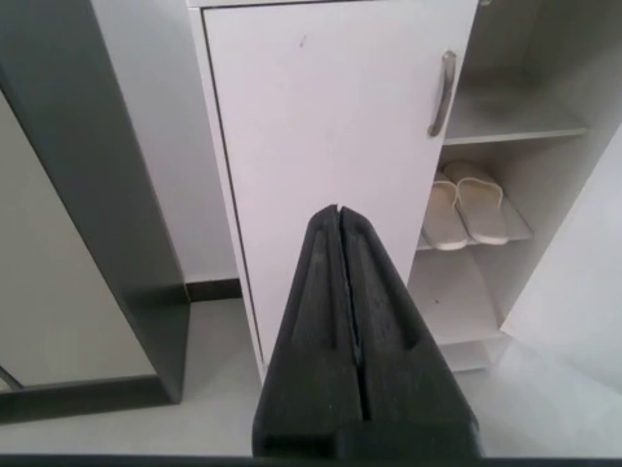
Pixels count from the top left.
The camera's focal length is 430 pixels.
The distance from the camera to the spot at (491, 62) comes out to 29in.
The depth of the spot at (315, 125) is 18in.
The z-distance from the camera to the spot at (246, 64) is 16in.
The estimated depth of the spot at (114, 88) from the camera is 26in.
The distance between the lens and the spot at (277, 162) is 19in.
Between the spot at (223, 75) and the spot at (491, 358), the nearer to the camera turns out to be the spot at (223, 75).
